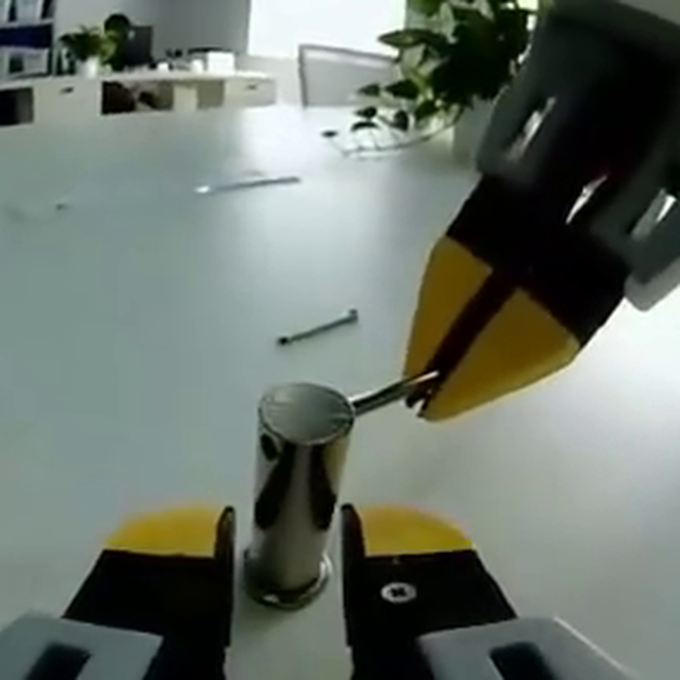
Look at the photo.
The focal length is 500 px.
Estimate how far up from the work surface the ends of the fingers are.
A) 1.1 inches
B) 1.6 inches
A
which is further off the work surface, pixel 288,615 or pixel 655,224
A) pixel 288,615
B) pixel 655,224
B
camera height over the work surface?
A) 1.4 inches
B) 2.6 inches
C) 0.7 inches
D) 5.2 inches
D
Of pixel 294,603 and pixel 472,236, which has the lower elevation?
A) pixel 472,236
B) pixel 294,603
B
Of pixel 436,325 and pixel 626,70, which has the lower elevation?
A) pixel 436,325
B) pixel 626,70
A
